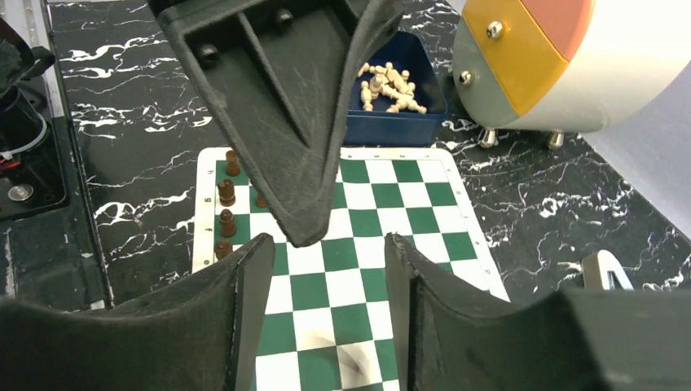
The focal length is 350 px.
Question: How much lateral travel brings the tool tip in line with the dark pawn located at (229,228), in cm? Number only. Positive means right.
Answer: -10.9

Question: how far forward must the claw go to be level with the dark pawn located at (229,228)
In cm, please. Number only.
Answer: 12.7

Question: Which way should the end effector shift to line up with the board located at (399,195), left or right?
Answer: right

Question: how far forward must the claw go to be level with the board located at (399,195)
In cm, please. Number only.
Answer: 20.5

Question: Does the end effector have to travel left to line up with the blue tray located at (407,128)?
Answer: no

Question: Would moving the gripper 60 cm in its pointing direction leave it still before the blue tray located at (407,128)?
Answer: no

